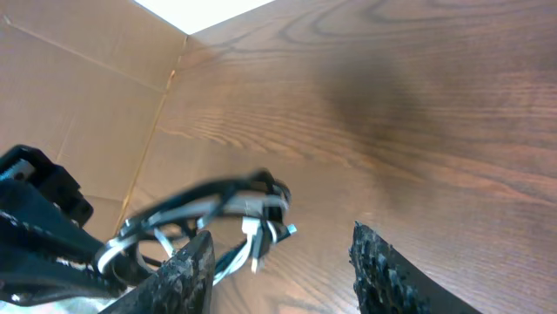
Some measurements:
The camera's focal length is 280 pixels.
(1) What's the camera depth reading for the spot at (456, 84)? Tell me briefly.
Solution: 32.1 cm from the camera.
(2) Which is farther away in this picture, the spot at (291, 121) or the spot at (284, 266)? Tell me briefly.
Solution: The spot at (291, 121), by depth.
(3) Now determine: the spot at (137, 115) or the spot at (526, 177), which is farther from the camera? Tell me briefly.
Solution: Farther: the spot at (137, 115)
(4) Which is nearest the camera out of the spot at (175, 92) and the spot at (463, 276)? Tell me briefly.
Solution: The spot at (463, 276) sits closer.
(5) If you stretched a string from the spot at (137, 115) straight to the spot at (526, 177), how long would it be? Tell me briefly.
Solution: 94.8 cm or so.
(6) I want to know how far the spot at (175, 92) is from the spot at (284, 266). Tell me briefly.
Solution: About 69.4 cm apart.
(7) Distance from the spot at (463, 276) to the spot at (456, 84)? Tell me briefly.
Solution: 20.6 cm or so.
